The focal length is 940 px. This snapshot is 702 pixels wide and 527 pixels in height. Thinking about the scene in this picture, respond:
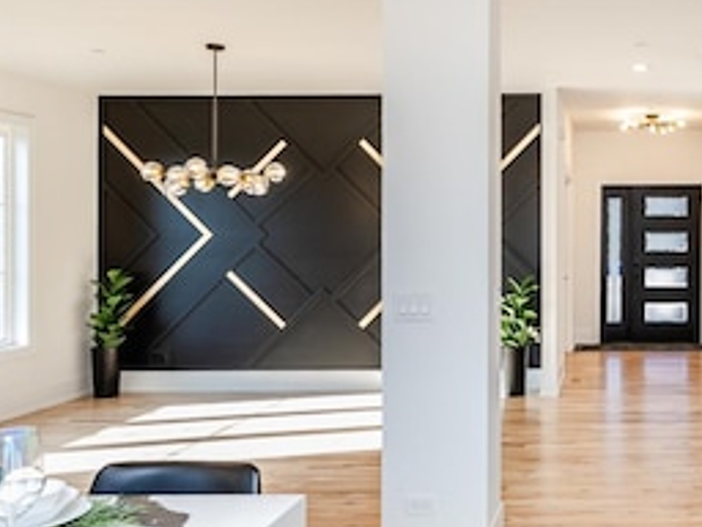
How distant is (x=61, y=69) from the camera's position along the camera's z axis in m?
7.61

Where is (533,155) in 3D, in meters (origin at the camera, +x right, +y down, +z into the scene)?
(1.62, -0.97, 8.19)

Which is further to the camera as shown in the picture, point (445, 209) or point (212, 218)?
point (212, 218)

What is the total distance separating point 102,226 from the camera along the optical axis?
9.05 m

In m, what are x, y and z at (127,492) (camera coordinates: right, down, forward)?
(-0.57, 0.59, 2.62)

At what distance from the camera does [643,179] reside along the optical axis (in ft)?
35.9

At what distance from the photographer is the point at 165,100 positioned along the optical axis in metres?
8.83

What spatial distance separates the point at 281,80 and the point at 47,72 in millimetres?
1844

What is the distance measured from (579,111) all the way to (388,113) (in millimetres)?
6060

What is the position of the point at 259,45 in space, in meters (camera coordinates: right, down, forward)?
(-0.62, -1.50, 6.42)

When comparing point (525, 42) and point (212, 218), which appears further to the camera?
point (212, 218)

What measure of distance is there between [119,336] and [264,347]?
128 centimetres

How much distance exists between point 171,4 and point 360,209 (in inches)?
145

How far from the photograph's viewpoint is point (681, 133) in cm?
1082

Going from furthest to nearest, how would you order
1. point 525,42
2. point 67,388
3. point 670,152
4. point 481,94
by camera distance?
point 670,152 > point 67,388 > point 525,42 > point 481,94

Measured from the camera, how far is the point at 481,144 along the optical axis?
3758 millimetres

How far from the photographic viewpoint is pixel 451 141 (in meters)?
3.79

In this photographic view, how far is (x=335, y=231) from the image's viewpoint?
8.76m

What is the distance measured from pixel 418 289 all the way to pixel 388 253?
19cm

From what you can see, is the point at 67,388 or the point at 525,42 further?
the point at 67,388

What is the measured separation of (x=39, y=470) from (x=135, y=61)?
18.6 ft

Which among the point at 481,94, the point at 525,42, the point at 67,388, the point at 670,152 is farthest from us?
the point at 670,152

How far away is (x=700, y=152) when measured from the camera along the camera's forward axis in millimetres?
10792
